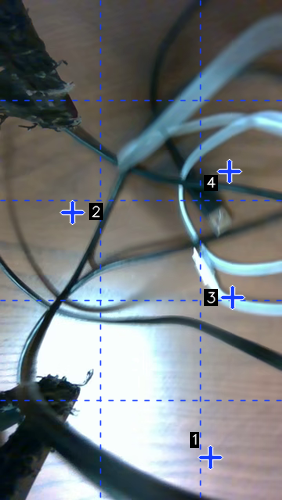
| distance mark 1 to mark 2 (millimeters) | 212 |
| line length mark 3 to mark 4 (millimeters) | 88 |
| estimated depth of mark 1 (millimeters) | 189 |
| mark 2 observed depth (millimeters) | 192 |
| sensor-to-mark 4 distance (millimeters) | 173 |
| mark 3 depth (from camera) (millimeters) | 178 |
